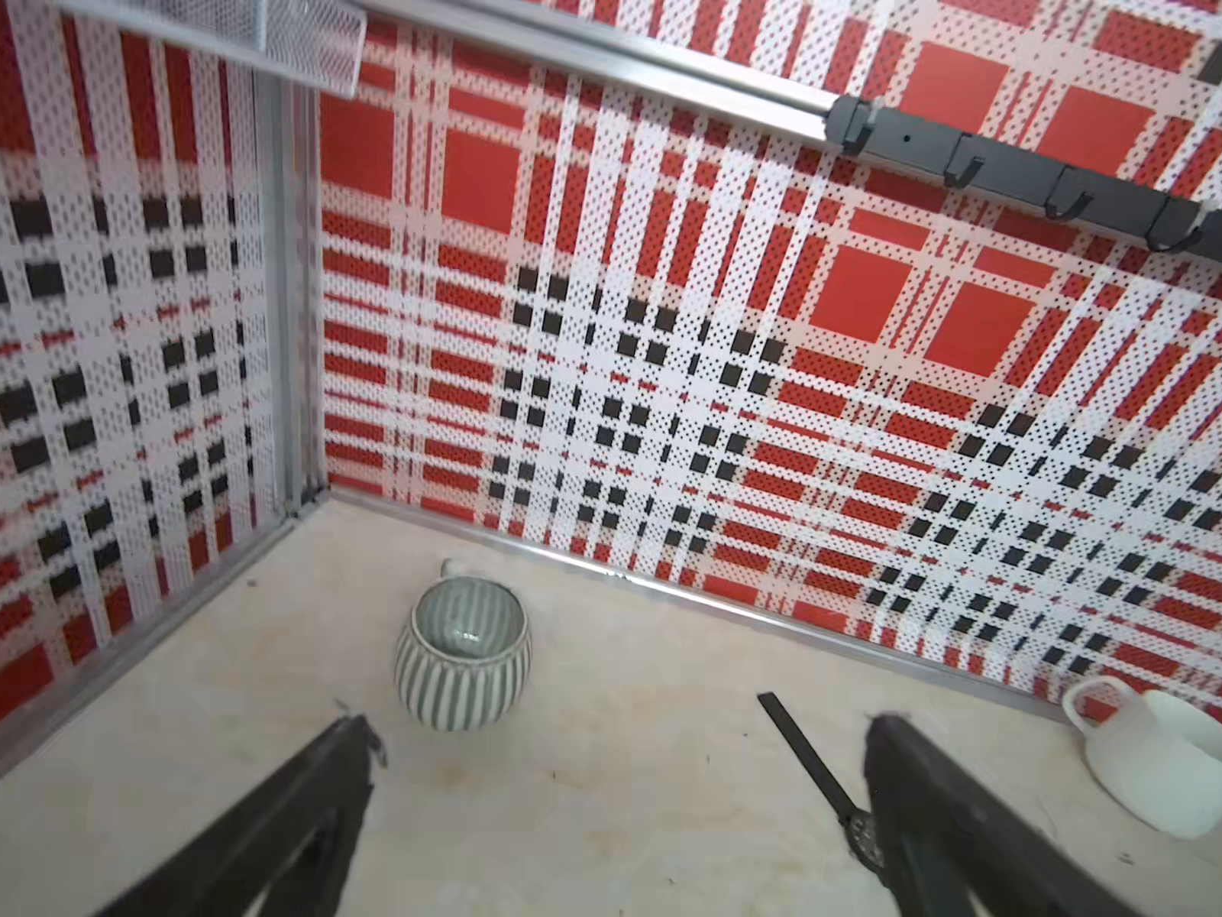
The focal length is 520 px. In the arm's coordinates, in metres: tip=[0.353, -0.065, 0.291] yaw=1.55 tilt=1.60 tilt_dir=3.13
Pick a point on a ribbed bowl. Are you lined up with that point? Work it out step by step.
Ribbed bowl: pixel (472, 619)
Where the gripper would land if lowered vertically: below the picture
Offset right in the picture ≈ -0.058 m
Offset up in the picture ≈ 0.266 m
Picture right, in the arm's axes = (cos(yaw), sin(yaw)) = (cos(1.55), sin(1.55)) = (0.021, 1.000)
Picture up, in the arm's axes = (-sin(yaw), cos(yaw)) = (-1.000, 0.021)
Move = offset right * picture right + offset up * picture up = -0.058 * (0.021, 1.000) + 0.266 * (-1.000, 0.021) = (-0.267, -0.052) m
Target = tip + move = (0.353, -0.065) + (-0.267, -0.052) = (0.086, -0.117) m
Length of the move = sqrt((-0.267)^2 + (-0.052)^2) = 0.272 m
Lined up (within 0.02 m)? 0.272 >= 0.02, so no
